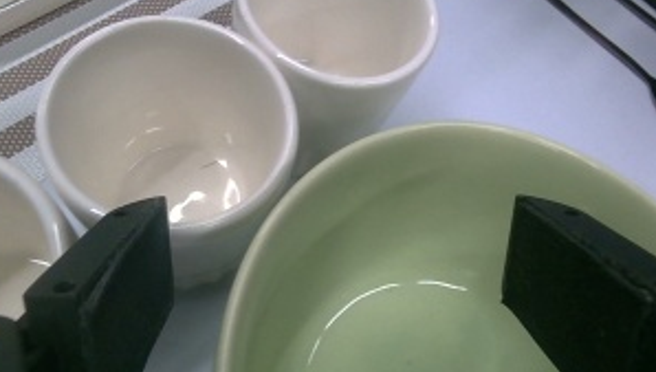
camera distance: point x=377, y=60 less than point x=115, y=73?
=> no
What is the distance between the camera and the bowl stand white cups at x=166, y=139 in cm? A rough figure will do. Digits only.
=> 17
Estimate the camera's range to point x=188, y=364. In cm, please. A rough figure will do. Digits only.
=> 15
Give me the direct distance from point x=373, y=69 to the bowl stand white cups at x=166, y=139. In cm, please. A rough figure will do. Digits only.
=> 8
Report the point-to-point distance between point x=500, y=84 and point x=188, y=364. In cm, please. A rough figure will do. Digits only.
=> 19
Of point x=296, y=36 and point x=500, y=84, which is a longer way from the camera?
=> point x=500, y=84
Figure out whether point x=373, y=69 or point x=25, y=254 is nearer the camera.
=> point x=25, y=254
